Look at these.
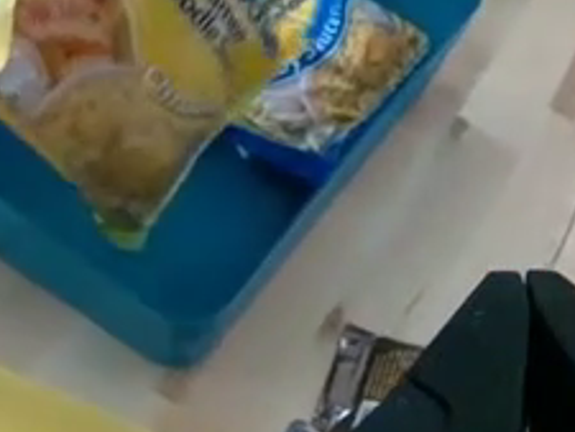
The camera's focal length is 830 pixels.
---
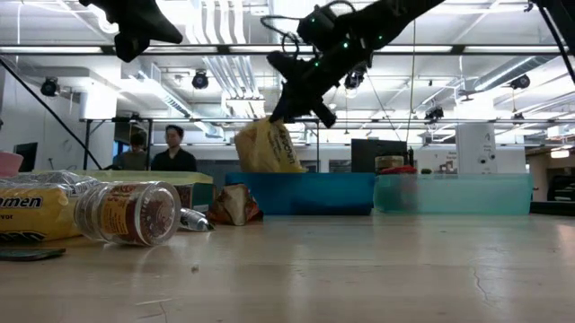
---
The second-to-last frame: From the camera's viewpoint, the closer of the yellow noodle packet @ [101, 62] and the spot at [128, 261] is the yellow noodle packet @ [101, 62].
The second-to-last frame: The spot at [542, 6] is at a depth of 0.536 m.
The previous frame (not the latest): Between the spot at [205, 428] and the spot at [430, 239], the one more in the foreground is the spot at [205, 428].
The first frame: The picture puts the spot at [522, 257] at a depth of 0.425 m.
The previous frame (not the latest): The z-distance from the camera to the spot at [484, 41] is 0.507 m.
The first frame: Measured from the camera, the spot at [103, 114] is 0.303 m away.
